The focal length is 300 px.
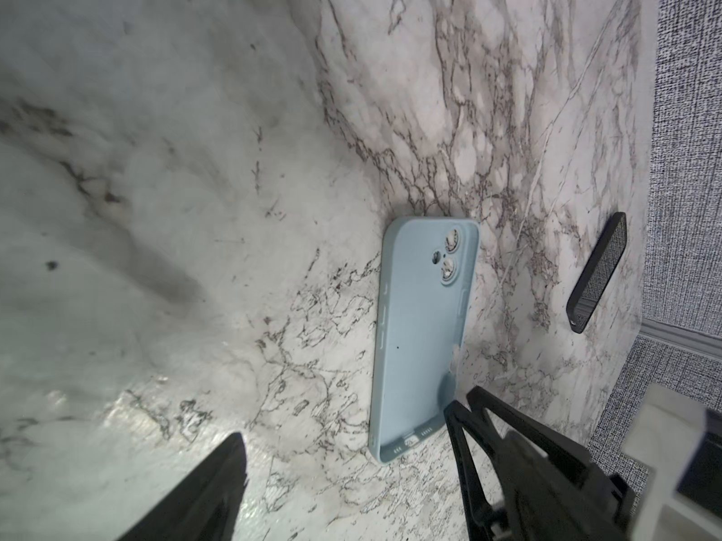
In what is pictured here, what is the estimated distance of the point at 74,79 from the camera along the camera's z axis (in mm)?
84

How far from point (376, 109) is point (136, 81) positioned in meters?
0.091

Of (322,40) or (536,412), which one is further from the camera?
(536,412)

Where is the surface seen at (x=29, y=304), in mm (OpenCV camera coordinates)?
(-94, 9, 89)

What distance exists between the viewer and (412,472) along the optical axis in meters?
0.234

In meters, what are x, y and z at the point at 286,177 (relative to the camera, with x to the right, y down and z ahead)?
(-0.030, -0.035, 0.124)

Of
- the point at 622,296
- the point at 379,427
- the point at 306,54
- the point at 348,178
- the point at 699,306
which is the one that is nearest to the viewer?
the point at 306,54

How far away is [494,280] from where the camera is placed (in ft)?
0.800

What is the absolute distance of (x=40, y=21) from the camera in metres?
0.079

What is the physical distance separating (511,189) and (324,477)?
22.4cm

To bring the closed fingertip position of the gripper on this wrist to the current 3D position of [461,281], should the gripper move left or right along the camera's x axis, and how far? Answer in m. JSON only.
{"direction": "right", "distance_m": 0.071}

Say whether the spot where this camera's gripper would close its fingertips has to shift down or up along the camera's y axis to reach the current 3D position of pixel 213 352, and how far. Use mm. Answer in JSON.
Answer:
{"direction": "up", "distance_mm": 22}

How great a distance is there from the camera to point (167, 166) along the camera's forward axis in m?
0.100

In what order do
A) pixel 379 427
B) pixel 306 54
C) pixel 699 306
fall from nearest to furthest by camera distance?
pixel 306 54
pixel 379 427
pixel 699 306

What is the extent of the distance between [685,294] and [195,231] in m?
0.942

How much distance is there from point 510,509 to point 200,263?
118 mm

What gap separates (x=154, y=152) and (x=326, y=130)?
6.3cm

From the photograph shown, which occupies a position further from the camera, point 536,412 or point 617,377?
point 617,377

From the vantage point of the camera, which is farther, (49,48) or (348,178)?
(348,178)

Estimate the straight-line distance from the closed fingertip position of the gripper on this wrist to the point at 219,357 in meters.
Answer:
0.070

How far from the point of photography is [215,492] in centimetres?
7.7

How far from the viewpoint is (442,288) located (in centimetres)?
20.2

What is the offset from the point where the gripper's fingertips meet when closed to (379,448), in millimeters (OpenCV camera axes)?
(10, 54, 98)

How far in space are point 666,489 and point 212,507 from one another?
18.1cm

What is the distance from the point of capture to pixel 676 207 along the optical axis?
51.8 centimetres

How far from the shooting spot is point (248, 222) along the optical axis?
0.119 metres

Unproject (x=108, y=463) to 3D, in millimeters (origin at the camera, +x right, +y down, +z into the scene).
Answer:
(-90, 64, 109)
